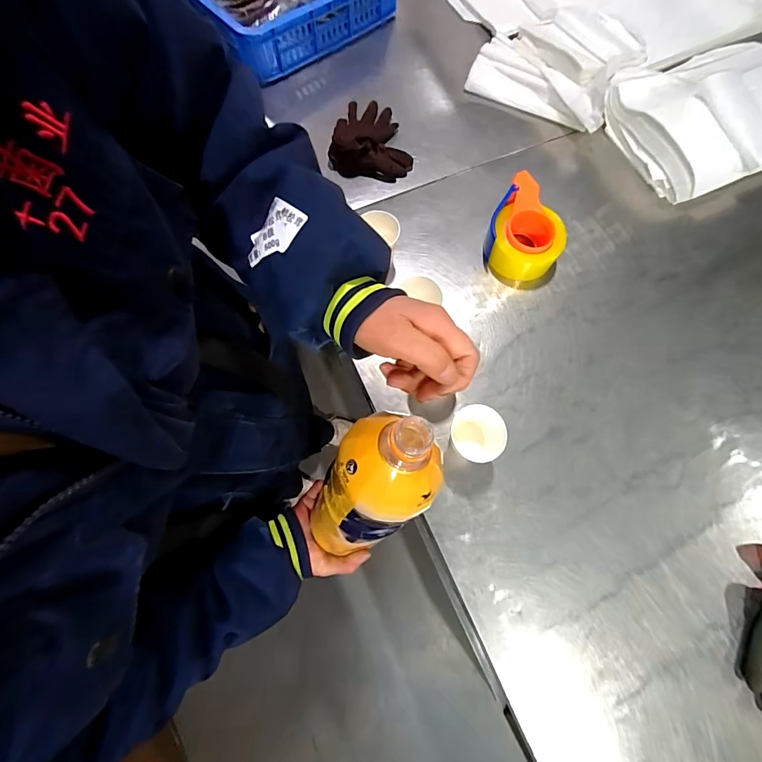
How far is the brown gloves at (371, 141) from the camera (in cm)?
73.8
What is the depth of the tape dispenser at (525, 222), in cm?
66.8
